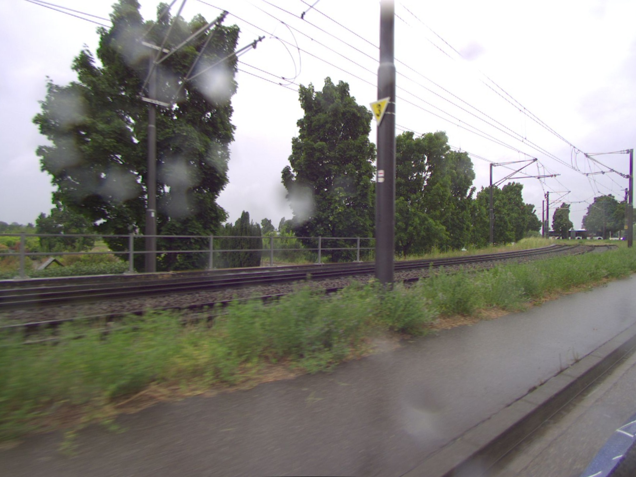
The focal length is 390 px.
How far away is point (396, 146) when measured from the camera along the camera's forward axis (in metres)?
5.54

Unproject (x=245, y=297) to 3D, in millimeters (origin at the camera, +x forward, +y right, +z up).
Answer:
(7856, -1450, -1123)

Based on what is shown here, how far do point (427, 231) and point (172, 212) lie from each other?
18002 mm

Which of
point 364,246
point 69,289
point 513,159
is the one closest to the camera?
point 69,289

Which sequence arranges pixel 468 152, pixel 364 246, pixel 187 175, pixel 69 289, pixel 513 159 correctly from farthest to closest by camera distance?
pixel 468 152 > pixel 513 159 > pixel 364 246 > pixel 187 175 > pixel 69 289

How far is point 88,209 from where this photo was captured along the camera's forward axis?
13.3 metres

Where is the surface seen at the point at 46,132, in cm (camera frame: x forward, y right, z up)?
(1244, -869, 325)

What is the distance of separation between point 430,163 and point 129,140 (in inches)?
807

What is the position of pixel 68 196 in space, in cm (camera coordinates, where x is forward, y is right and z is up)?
(1331, -852, 137)

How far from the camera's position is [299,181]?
20645 millimetres

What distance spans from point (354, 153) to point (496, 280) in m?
13.6

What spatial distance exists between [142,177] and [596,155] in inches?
1204

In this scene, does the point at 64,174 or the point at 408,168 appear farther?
the point at 408,168

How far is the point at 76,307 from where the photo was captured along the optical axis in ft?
22.0

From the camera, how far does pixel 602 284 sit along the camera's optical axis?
10.9 meters

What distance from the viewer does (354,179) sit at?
20.1 metres

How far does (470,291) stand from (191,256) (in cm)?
1043

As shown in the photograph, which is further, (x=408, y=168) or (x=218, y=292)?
(x=408, y=168)

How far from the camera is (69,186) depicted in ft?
42.4

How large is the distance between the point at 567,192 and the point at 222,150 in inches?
2189

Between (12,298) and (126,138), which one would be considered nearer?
(12,298)

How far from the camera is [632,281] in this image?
11589mm

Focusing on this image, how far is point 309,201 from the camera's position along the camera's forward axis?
2013 centimetres
